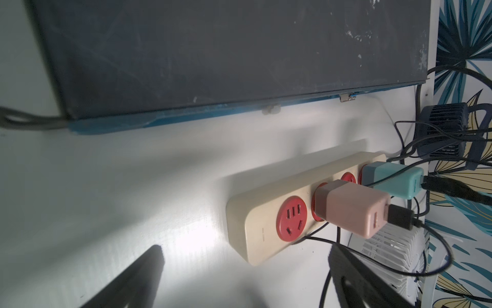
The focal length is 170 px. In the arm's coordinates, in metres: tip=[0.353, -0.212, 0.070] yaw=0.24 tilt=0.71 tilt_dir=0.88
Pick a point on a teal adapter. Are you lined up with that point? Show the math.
Teal adapter: pixel (403, 186)
Spot straight below the gripper: (208, 216)
Error right in the picture ≈ 0.190 m
Error up in the picture ≈ 0.010 m
Picture right, in the arm's axes = (cos(yaw), sin(yaw)) = (cos(0.24), sin(0.24)) = (0.971, 0.238)
Picture up, in the arm's axes = (-sin(yaw), cos(yaw)) = (-0.238, 0.971)
Move = error right × picture right + error up × picture up = 0.190 × (0.971, 0.238) + 0.010 × (-0.238, 0.971) = (0.182, 0.055) m
New position = tip + move = (0.353, -0.212) + (0.182, 0.055) = (0.535, -0.157) m
Distance to move = √(0.182² + 0.055²) = 0.190 m
Lined up (within 0.02 m)? 0.190 ≥ 0.02, so no
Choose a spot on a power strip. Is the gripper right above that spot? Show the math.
Power strip: pixel (269, 220)
Spot straight below the gripper: (208, 216)
Error right in the picture ≈ 0.039 m
Error up in the picture ≈ -0.002 m
Picture right, in the arm's axes = (cos(yaw), sin(yaw)) = (cos(0.24), sin(0.24)) = (0.971, 0.238)
Picture up, in the arm's axes = (-sin(yaw), cos(yaw)) = (-0.238, 0.971)
Move = error right × picture right + error up × picture up = 0.039 × (0.971, 0.238) + (-0.002) × (-0.238, 0.971) = (0.038, 0.007) m
New position = tip + move = (0.353, -0.212) + (0.038, 0.007) = (0.391, -0.205) m
Distance to move = √(0.038² + 0.007²) = 0.039 m
Lined up (within 0.02 m)? 0.039 ≥ 0.02, so no
